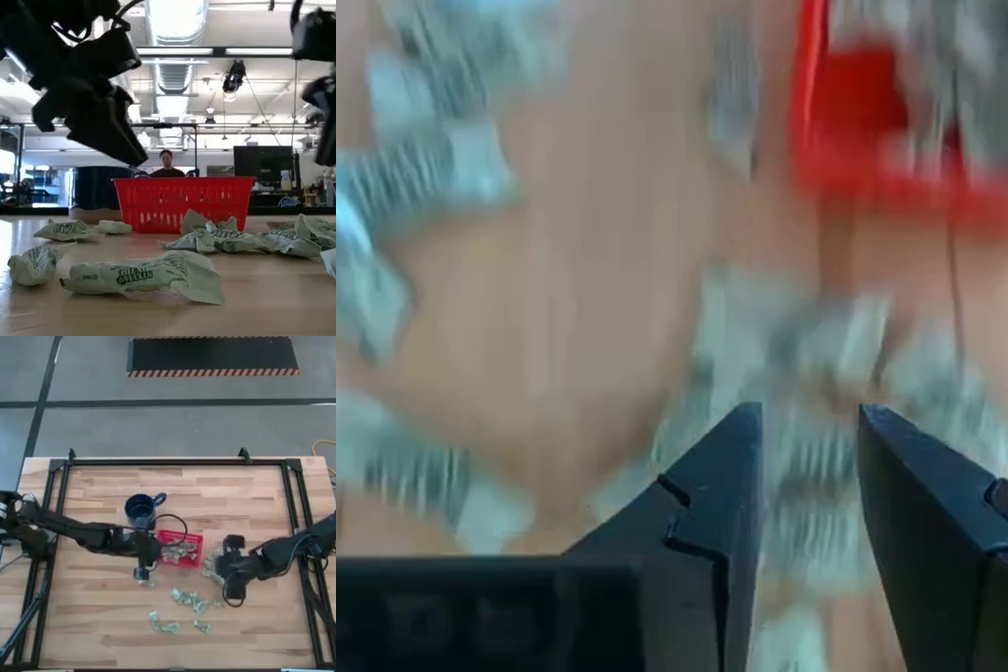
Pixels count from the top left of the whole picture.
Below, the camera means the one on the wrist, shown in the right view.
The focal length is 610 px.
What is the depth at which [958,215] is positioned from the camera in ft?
0.606

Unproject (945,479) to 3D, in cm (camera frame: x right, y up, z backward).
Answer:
(3.4, -1.8, -7.2)

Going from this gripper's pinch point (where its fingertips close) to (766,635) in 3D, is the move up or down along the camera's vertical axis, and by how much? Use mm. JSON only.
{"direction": "down", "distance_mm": 63}

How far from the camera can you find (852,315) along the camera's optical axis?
0.568 feet

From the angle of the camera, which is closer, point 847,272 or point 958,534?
point 958,534

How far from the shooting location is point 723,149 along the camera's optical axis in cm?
18.6

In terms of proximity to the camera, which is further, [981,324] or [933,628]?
[981,324]

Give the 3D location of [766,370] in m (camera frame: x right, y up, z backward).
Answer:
(0.027, -0.010, -0.172)

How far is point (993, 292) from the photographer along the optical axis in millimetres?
184

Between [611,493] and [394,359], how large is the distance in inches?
2.69

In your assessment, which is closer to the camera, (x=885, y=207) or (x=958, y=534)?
(x=958, y=534)

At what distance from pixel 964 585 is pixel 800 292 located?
4.94 inches

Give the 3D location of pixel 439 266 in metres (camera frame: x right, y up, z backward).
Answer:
(-0.063, 0.019, -0.180)

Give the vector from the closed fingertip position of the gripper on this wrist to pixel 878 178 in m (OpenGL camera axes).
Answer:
(0.021, 0.055, -0.032)

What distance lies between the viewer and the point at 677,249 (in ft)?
0.600

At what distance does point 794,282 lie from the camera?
182mm

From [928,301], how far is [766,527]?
0.086 m

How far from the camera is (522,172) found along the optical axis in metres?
0.185

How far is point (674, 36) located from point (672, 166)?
0.143ft

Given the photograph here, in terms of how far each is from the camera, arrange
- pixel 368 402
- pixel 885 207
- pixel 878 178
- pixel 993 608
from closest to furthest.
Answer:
pixel 993 608 → pixel 878 178 → pixel 368 402 → pixel 885 207

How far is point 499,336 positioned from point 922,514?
132mm

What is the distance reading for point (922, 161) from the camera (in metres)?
0.174

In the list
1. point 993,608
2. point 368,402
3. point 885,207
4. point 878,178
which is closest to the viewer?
point 993,608

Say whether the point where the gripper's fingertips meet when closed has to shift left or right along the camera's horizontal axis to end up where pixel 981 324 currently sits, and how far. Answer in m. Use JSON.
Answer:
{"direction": "right", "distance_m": 0.071}

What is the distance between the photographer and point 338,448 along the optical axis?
164 mm

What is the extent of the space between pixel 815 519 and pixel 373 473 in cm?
11.2

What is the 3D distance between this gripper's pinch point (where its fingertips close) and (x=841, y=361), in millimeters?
69
